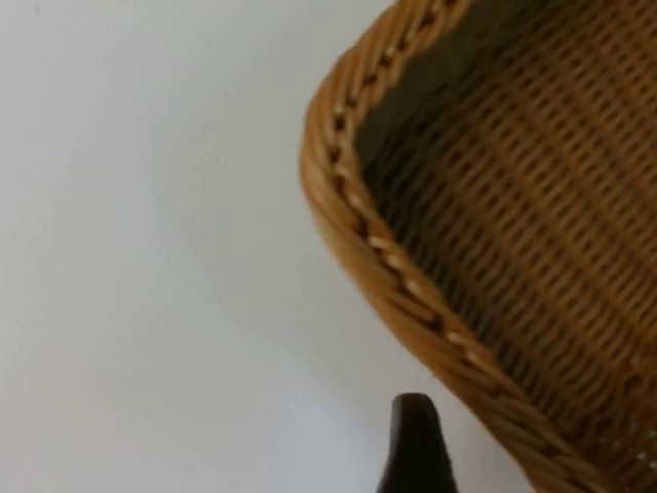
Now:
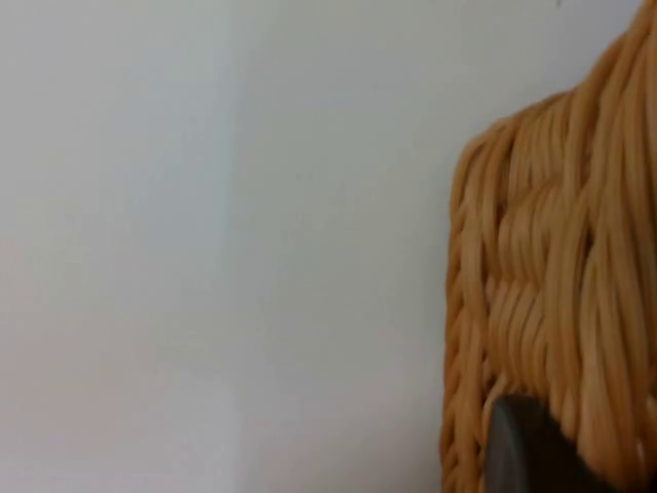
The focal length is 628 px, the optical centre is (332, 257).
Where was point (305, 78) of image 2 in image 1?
[260, 118]
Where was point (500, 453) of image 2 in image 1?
on the gripper
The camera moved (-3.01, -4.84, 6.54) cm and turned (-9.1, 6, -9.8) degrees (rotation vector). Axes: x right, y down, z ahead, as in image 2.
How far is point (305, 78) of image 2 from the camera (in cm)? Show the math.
Match in image 1: (260, 118)
Lens distortion: small
Corrected for the turn = (260, 118) rotated by (9.1, -6, 9.8) degrees = (223, -11)
Disparity in y = -11 − 78 = -89 px
Pixels from centre = -11 − 257 = -268 px
Depth = (focal length × move down − pixels from centre × move ahead) ÷ disparity = (628 × (-4.84) − (-268) × 6.54) ÷ (-89) = (-3039.52 − (-1752.72)) ÷ (-89) = -1286.8 ÷ (-89) = 14.5 cm
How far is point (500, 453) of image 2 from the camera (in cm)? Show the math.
Match in image 1: it moves with the camera, so can't triangulate
Estimated depth ≈ 9.9 cm
